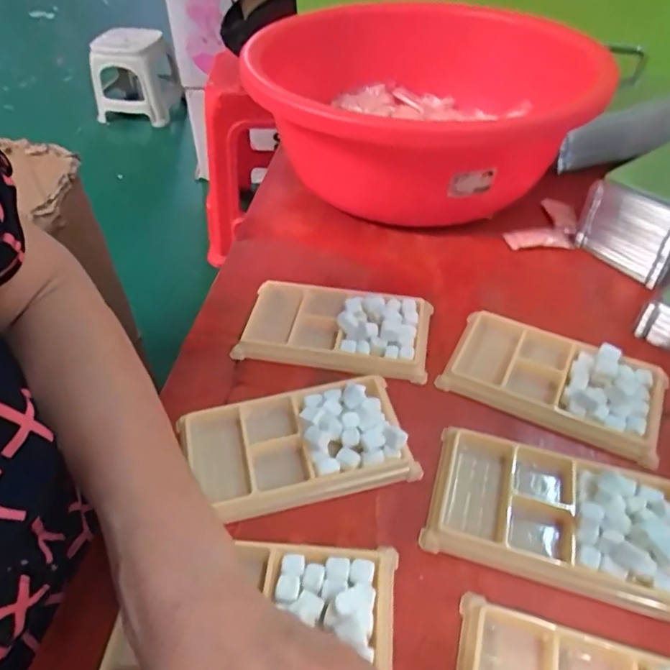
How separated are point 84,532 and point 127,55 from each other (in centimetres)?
216.8

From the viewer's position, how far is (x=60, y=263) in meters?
0.308

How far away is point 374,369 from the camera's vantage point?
372 mm

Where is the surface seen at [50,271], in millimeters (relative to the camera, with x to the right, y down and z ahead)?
(-158, -35, 299)

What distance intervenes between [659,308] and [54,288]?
1.245ft

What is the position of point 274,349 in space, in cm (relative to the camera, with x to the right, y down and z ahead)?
(-4.3, 1.1, 38.5)

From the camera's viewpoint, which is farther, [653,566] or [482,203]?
[482,203]

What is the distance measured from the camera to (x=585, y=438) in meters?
0.331

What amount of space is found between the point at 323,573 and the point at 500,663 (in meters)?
0.092

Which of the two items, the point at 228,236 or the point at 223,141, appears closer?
the point at 223,141

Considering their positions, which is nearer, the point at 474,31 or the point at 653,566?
the point at 653,566

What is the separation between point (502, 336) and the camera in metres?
0.387

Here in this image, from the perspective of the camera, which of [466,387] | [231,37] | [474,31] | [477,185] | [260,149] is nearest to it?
[466,387]

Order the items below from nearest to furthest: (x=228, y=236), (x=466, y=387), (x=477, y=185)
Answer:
1. (x=466, y=387)
2. (x=477, y=185)
3. (x=228, y=236)

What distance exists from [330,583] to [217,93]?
1242mm

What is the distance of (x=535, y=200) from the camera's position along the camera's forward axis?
50.4 centimetres

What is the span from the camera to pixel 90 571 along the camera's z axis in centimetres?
30.3

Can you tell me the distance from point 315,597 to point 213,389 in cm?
16.0

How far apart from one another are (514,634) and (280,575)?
11.7cm

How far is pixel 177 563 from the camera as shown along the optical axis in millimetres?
225

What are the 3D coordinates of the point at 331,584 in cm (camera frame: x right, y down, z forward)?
(-0.2, 12.5, 27.0)

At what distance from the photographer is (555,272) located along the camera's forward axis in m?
0.442

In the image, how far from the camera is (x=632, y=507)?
29.0cm
